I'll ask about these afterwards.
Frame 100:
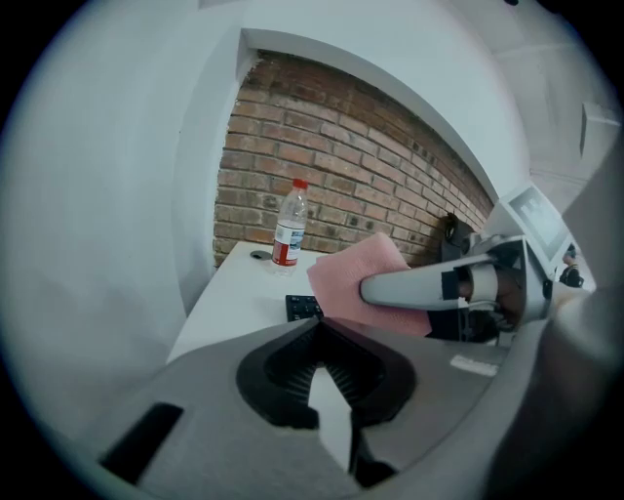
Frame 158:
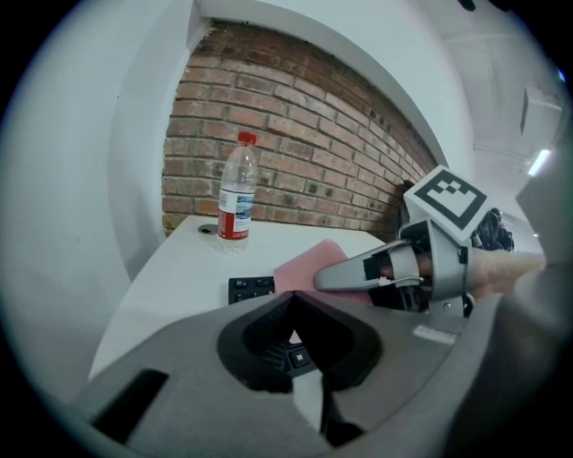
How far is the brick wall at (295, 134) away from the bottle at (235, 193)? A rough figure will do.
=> The brick wall at (295, 134) and the bottle at (235, 193) sit about 33 cm from each other.
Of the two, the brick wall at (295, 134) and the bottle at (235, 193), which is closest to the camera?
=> Looking at the brick wall at (295, 134) and the bottle at (235, 193), what sits nearer the lens is the bottle.
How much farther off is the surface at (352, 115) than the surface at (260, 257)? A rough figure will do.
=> The surface at (352, 115) is more remote from the camera than the surface at (260, 257) by 15 cm.
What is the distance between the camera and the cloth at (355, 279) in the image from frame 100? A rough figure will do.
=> The depth of the cloth at (355, 279) in the image from frame 100 is 13 cm.
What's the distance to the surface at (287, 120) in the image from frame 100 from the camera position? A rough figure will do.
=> The depth of the surface at (287, 120) in the image from frame 100 is 39 cm.
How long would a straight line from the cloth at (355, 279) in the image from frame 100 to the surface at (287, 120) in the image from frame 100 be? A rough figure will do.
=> The estimated distance from the surface at (287, 120) in the image from frame 100 to the cloth at (355, 279) in the image from frame 100 is 53 cm.
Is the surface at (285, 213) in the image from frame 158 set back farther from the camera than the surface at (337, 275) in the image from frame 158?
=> yes
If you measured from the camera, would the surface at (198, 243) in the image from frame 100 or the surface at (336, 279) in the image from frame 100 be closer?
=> For the surface at (198, 243) in the image from frame 100 versus the surface at (336, 279) in the image from frame 100, closer to the camera is the surface at (336, 279) in the image from frame 100.
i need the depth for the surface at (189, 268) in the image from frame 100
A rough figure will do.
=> The surface at (189, 268) in the image from frame 100 appears at a camera distance of 35 cm.
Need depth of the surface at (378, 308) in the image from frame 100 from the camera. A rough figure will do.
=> Measured from the camera, the surface at (378, 308) in the image from frame 100 is 12 cm away.
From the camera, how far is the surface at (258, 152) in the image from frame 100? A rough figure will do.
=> The photo places the surface at (258, 152) in the image from frame 100 at a depth of 41 cm.
